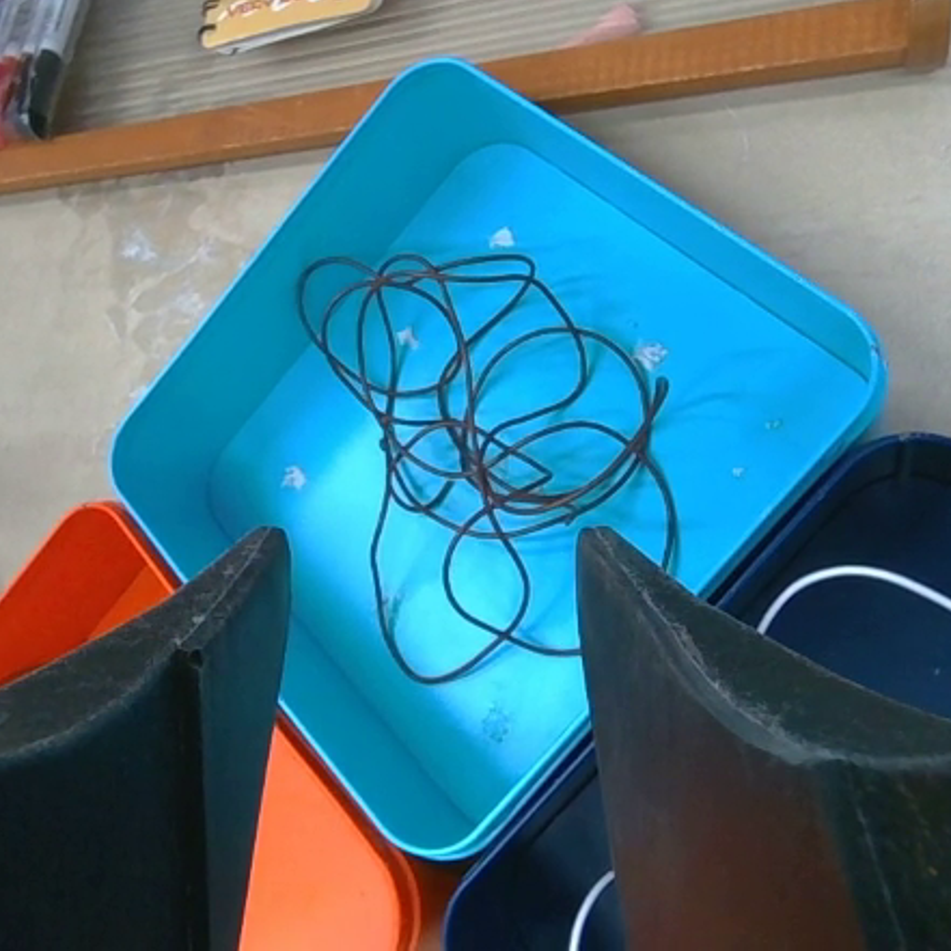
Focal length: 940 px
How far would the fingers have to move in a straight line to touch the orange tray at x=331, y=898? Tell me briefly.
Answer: Around 21.2 centimeters, I'd say.
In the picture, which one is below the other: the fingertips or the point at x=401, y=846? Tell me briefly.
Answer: The point at x=401, y=846 appears below the fingertips in the picture.
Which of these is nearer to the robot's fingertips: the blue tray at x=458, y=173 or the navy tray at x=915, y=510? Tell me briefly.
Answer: The navy tray, it's closer.
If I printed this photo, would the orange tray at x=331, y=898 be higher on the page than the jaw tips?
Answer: No.
